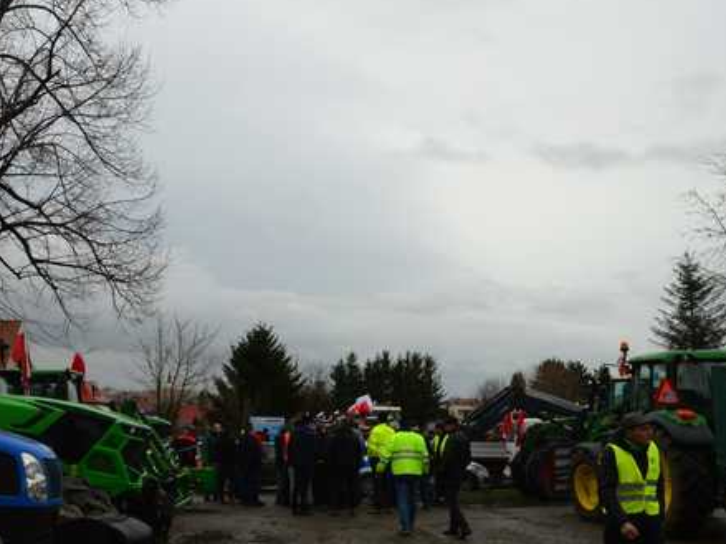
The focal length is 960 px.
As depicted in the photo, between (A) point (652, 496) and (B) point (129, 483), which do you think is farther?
(B) point (129, 483)

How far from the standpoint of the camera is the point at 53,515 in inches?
242

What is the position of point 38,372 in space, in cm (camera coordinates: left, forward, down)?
(579, 1703, 180)

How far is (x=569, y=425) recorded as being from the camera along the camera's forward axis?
1946cm

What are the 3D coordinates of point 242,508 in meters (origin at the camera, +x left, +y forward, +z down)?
(2.46, 19.52, 4.81)

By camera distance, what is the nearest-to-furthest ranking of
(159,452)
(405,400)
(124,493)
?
(124,493) < (159,452) < (405,400)

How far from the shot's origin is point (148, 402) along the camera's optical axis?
55.4 metres

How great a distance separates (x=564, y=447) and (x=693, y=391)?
4556mm

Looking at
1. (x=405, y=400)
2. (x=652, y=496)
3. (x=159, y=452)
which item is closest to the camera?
(x=652, y=496)

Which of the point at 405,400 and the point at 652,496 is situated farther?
the point at 405,400

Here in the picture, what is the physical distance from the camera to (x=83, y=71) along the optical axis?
18.3 m

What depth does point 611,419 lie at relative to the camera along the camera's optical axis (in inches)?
668

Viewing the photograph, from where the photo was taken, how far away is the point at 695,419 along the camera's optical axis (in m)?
13.6

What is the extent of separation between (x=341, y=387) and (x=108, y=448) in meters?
67.3

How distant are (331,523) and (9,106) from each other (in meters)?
9.26

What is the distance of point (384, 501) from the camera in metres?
18.8

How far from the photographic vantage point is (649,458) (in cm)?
786

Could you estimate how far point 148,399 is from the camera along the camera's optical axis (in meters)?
57.0

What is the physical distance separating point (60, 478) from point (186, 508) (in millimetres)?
12800

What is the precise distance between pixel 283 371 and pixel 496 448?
111ft

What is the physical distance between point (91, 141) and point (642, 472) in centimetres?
1366

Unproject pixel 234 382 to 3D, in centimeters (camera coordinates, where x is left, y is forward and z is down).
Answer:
(766, 5696, 658)

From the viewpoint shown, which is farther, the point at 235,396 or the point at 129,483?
the point at 235,396
